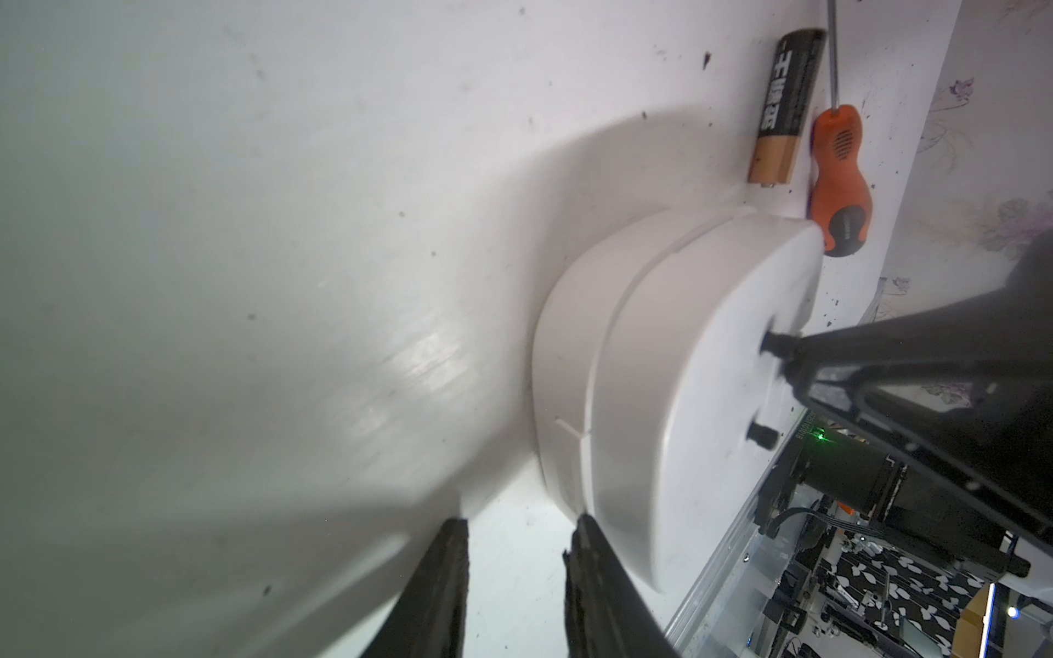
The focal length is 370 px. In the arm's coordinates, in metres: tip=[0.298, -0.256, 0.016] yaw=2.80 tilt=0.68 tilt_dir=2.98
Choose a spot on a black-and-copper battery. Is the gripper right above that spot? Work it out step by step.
Black-and-copper battery: pixel (798, 51)
Going straight down, the gripper lands at: (496, 506)
Error right in the picture ≈ 0.128 m
Error up in the picture ≈ 0.120 m
Picture right, in the arm's axes = (cos(yaw), sin(yaw)) = (cos(2.80), sin(2.80)) = (-0.942, 0.335)
Picture up, in the arm's axes = (-sin(yaw), cos(yaw)) = (-0.335, -0.942)
Move = error right × picture right + error up × picture up = 0.128 × (-0.942, 0.335) + 0.120 × (-0.335, -0.942) = (-0.161, -0.070) m
Goal = tip + move = (0.298, -0.256) + (-0.161, -0.070) = (0.137, -0.326) m
Distance to move = √((-0.161)² + (-0.070)²) = 0.176 m
Lined up (within 0.02 m)? 0.176 ≥ 0.02, so no
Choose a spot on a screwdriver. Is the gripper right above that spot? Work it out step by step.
Screwdriver: pixel (842, 206)
Going straight down, the gripper lands at: (496, 506)
Error right in the picture ≈ 0.218 m
Error up in the picture ≈ 0.067 m
Picture right, in the arm's axes = (cos(yaw), sin(yaw)) = (cos(2.80), sin(2.80)) = (-0.942, 0.335)
Picture up, in the arm's axes = (-sin(yaw), cos(yaw)) = (-0.335, -0.942)
Move = error right × picture right + error up × picture up = 0.218 × (-0.942, 0.335) + 0.067 × (-0.335, -0.942) = (-0.228, 0.010) m
Goal = tip + move = (0.298, -0.256) + (-0.228, 0.010) = (0.070, -0.246) m
Distance to move = √((-0.228)² + 0.010²) = 0.228 m
Lined up (within 0.02 m)? 0.228 ≥ 0.02, so no
